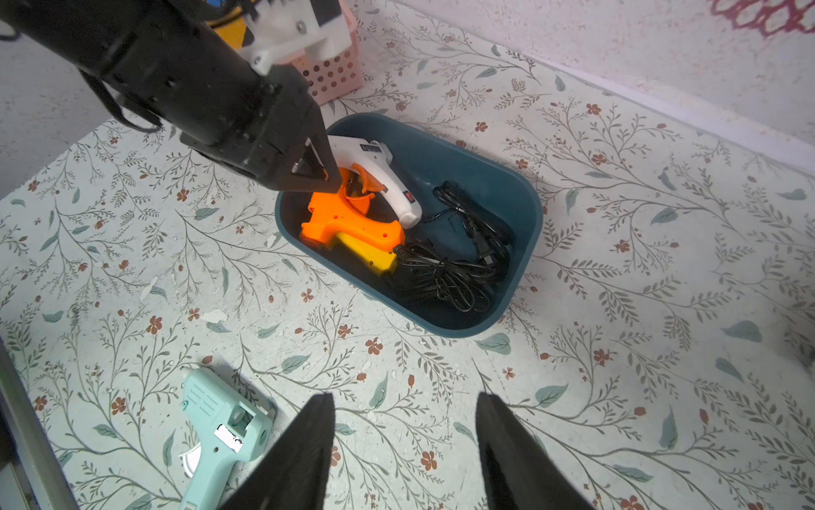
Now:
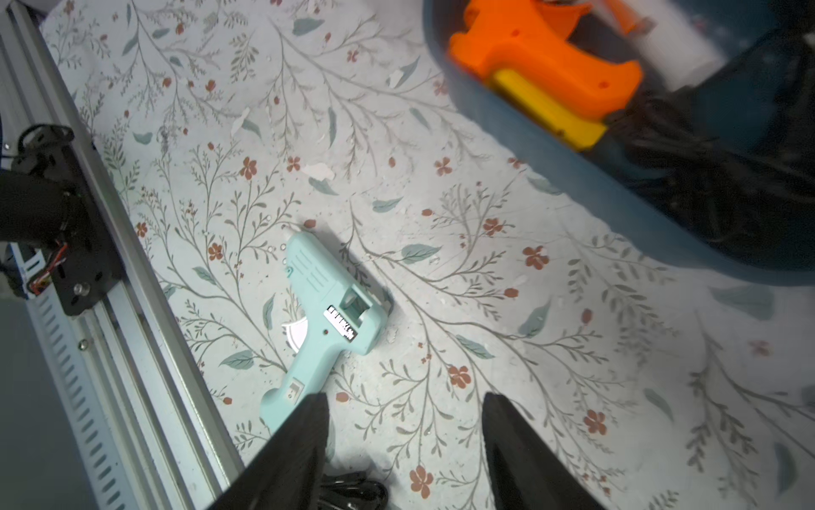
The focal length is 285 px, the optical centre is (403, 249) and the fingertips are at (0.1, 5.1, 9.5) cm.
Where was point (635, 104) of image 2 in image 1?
[406, 241]
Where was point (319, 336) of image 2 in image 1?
[211, 455]
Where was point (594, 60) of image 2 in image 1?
[377, 223]
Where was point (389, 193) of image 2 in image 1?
[270, 322]
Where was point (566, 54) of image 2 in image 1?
[363, 223]
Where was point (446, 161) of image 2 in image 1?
[309, 291]
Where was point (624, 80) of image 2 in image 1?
[394, 231]
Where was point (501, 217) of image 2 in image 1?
[349, 323]
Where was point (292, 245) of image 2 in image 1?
[187, 381]
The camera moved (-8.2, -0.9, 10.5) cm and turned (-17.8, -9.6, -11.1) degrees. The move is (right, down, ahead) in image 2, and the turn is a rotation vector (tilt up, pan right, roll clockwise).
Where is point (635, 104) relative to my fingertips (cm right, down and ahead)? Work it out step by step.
In image 1: (406, 241)
Lens distortion: small
With the camera's turn undone = (406, 241) rotated by (17.8, 9.6, 11.1) degrees = (467, 154)
Shift in x = 467 - 635 = -168 px
Pixels from centre = 467 - 403 = 64 px
Depth = (focal length · move right - pixels from centre · move ahead) / shift = (285 · (-8.2) - 64 · 10.5) / (-168) = (-2337 - 672) / (-168) = -3009 / (-168) = 17.9 cm
Right of the camera ≈ 14.6 cm
Down from the camera ≈ -8.5 cm
Offset = (right, down, depth) - fingertips = (14.6, -8.5, 17.9) - (0.1, 5.1, 9.5) = (14.5, -13.6, 8.4) cm
Would closing now pinch that exact spot? no
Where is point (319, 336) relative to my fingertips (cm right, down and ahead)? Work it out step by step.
In image 1: (211, 455)
Lens distortion: small
With the camera's turn undone = (211, 455) rotated by (17.8, 9.6, 11.1) degrees = (272, 304)
Shift in x = 272 - 319 = -47 px
Pixels from centre = 272 - 403 = -131 px
Depth = (focal length · move right - pixels from centre · move ahead) / shift = (285 · (-8.2) - (-131) · 10.5) / (-47) = (-2337 - (-1375.5)) / (-47) = -961.5 / (-47) = 20.5 cm
Right of the camera ≈ -6.0 cm
Down from the camera ≈ 5.8 cm
Offset = (right, down, depth) - fingertips = (-6.0, 5.8, 20.5) - (0.1, 5.1, 9.5) = (-6.1, 0.7, 11.0) cm
Would closing now pinch that exact spot? no
